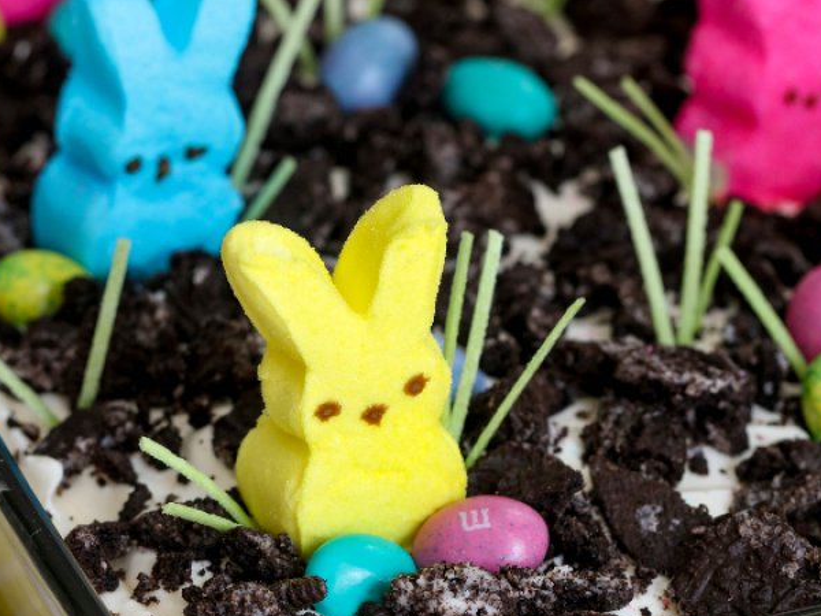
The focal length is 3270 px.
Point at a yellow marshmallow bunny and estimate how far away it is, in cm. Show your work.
Pixel: (348, 377)
Edges: (345, 533), (378, 201)
Size in pixels = sqrt((378 - 345)^2 + (533 - 201)^2) = 334 px
Physical size: about 4.8 cm
Depth = focal length * physical size / size in pixels = 3270 * 4.8 / 334 = 47.0 cm
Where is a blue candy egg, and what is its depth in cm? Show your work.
Pixel: (500, 97)
Edges: (446, 80), (554, 115)
Size in pixels = sqrt((554 - 446)^2 + (115 - 80)^2) = 114 px
Physical size: about 2.0 cm
Depth = focal length * physical size / size in pixels = 3270 * 2.0 / 114 = 57.4 cm
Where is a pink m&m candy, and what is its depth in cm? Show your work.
Pixel: (483, 534)
Edges: (415, 538), (548, 531)
Size in pixels = sqrt((548 - 415)^2 + (538 - 531)^2) = 133 px
Physical size: about 1.9 cm
Depth = focal length * physical size / size in pixels = 3270 * 1.9 / 133 = 46.7 cm
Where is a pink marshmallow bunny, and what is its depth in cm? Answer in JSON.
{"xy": [782, 48], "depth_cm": 55.0}
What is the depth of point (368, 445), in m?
0.48
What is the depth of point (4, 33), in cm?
59.9
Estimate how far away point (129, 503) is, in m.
0.49
